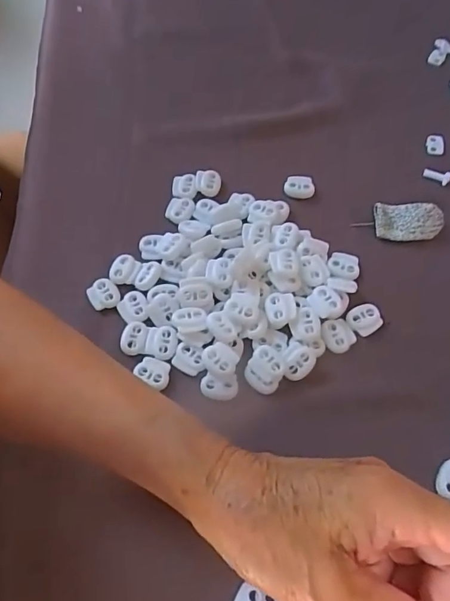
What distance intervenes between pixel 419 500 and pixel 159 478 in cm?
11.0

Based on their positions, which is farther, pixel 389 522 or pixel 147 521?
pixel 147 521

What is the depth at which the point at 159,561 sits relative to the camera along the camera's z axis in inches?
9.75

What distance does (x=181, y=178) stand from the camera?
0.36m

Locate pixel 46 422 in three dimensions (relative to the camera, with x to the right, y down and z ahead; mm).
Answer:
(-89, 61, 232)

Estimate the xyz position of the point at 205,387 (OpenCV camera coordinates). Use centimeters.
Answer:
(-1.2, 5.3, 28.4)

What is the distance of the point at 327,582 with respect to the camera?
0.18 m

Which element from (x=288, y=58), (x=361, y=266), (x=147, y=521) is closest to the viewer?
(x=147, y=521)

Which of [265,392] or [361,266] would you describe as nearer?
[265,392]

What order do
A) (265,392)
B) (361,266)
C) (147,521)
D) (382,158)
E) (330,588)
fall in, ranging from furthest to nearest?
1. (382,158)
2. (361,266)
3. (265,392)
4. (147,521)
5. (330,588)

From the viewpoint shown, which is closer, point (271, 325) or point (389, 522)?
point (389, 522)

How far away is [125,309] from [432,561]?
217mm

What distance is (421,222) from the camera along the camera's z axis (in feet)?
1.07

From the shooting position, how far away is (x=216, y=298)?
0.31 m

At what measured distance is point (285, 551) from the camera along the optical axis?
18.6 cm

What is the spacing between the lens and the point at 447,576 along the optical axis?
0.654 feet

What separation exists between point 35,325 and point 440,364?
0.24 metres

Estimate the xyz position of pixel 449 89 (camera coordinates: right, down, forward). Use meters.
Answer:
(0.193, -0.181, 0.402)

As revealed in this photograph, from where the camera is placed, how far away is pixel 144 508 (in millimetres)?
258

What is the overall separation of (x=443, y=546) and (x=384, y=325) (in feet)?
0.47

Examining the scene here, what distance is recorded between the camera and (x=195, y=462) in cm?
20.7

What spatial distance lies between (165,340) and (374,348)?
13.2cm
